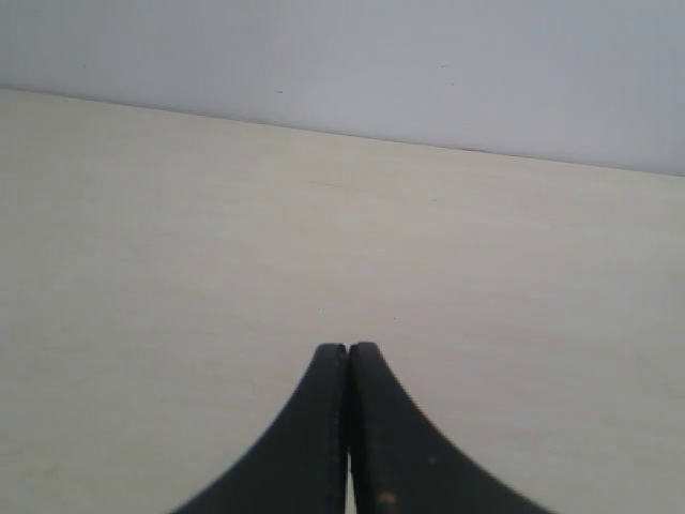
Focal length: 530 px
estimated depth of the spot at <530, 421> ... 328 mm
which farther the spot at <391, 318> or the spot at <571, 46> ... The spot at <571, 46>
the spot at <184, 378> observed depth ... 326 mm
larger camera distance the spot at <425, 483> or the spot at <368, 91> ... The spot at <368, 91>
